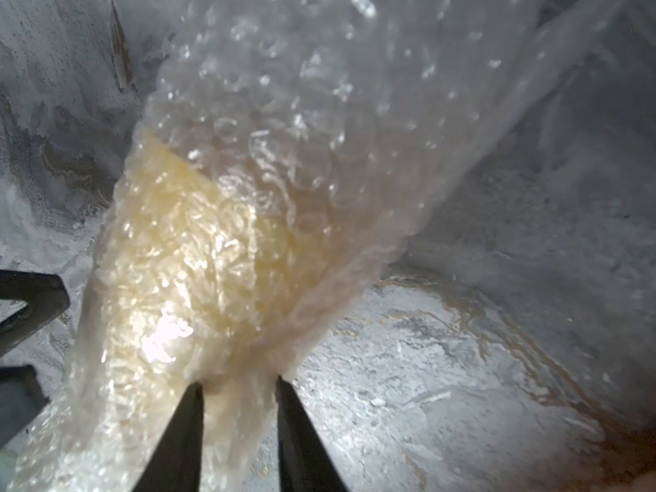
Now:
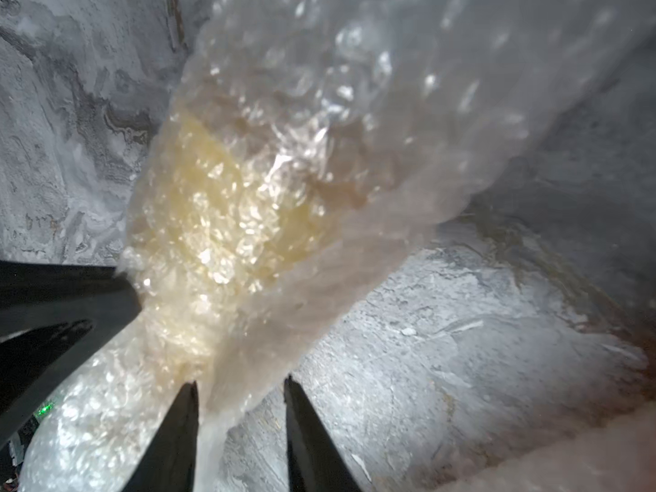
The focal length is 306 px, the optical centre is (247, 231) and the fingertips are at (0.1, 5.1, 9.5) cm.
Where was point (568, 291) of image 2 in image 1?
[529, 364]
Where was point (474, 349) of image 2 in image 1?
[443, 421]
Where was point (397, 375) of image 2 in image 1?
[368, 447]
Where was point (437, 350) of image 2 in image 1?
[407, 422]
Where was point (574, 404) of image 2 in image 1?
[539, 476]
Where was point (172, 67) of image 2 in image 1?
[119, 108]
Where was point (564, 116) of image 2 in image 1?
[518, 190]
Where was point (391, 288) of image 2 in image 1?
[359, 356]
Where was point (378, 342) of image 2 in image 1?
[348, 413]
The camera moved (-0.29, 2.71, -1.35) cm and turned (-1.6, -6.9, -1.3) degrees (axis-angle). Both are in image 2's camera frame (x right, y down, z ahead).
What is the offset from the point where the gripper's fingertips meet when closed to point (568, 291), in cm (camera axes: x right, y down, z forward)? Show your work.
Same point in image 1: (529, 364)
Lens distortion: small
Corrected for the turn = (529, 364) rotated by (1.6, 6.9, 1.3) degrees = (598, 378)
Shift in y = 378 - 291 = 87 px
Pixels from centre = 378 - 231 = 147 px
Depth = (focal length · move down - pixels from centre · move ahead) / shift = (306 · 2.71 - 147 · (-1.35)) / 87 = (829.26 - (-198.45)) / 87 = 1027.71 / 87 = 11.8 cm
Right of the camera = (x - centre x) · depth / focal length = (568 - 247) · 11.8 / 306 = 12.4 cm
Down from the camera = (y - centre y) · depth / focal length = (291 - 231) · 11.8 / 306 = 2.3 cm
Offset = (right, down, depth) - fingertips = (12.4, 2.3, 11.8) - (0.1, 5.1, 9.5) = (12.3, -2.8, 2.3) cm
Would closing now pinch that exact spot? no
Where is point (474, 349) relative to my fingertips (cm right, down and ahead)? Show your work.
Same point in image 1: (443, 421)
Lens distortion: small
Corrected for the turn = (443, 421) rotated by (1.6, 6.9, 1.3) degrees = (491, 431)
Shift in y = 431 - 349 = 82 px
Pixels from centre = 431 - 231 = 200 px
Depth = (focal length · move down - pixels from centre · move ahead) / shift = (306 · 2.71 - 200 · (-1.35)) / 82 = (829.26 - (-270)) / 82 = 1099.26 / 82 = 13.4 cm
Right of the camera ≈ 10.0 cm
Down from the camera ≈ 4.9 cm
Offset = (right, down, depth) - fingertips = (10.0, 4.9, 13.4) - (0.1, 5.1, 9.5) = (9.9, -0.2, 3.9) cm
Would closing now pinch that exact spot? no
